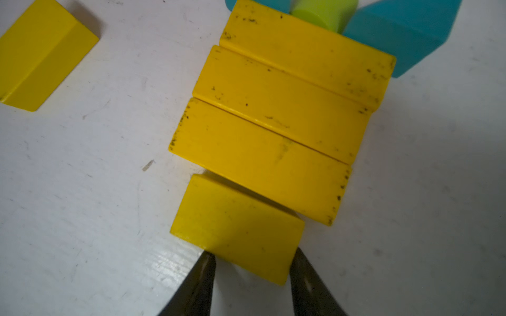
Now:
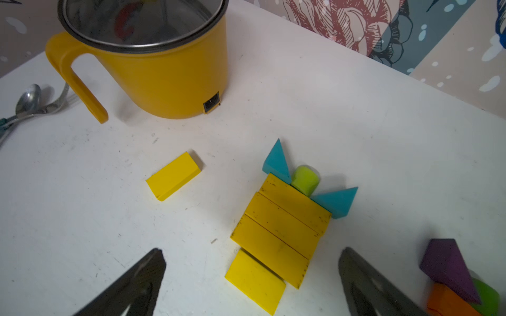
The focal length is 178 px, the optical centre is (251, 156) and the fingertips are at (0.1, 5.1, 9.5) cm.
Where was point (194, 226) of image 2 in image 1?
[106, 145]
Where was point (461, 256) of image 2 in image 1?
out of view
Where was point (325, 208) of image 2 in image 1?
[379, 49]
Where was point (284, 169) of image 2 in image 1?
out of view
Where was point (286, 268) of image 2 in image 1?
[300, 191]
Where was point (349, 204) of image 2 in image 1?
[451, 13]
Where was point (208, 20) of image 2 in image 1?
out of view
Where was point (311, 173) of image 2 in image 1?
out of view
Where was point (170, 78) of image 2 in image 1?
out of view
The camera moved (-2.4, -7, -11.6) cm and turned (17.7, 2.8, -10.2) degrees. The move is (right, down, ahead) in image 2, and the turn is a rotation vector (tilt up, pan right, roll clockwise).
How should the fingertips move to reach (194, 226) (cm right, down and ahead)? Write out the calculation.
Same point in image 1: (106, 145)
Lens distortion: small
Without the rotation = (106, 145) rotated by (-17.7, -2.8, 10.2) degrees = (89, 173)
Disparity in x = 89 - 194 = -105 px
Pixels from centre = 89 - 251 = -162 px
Depth = (focal length × move right - pixels from centre × move ahead) / disparity = (178 × (-2.4) - (-162) × (-11.6)) / (-105) = (-427.2 - 1879.2) / (-105) = -2306.4 / (-105) = 22.0 cm
Right of the camera ≈ -7.0 cm
Down from the camera ≈ 8.1 cm
From the fingertips = (right, down, depth) - fingertips = (-7.0, 8.1, 22.0) - (0.1, 5.1, 9.5) = (-7.1, 3.0, 12.5) cm
Would closing now pinch that exact spot? no
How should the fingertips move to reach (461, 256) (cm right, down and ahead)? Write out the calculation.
Same point in image 1: out of view, so can't triangulate
Depth ≈ 19.6 cm
Right of the camera ≈ 23.3 cm
Down from the camera ≈ 10.3 cm
From the fingertips = (right, down, depth) - fingertips = (23.3, 10.3, 19.6) - (0.1, 5.1, 9.5) = (23.2, 5.2, 10.1) cm
Would closing now pinch that exact spot? no
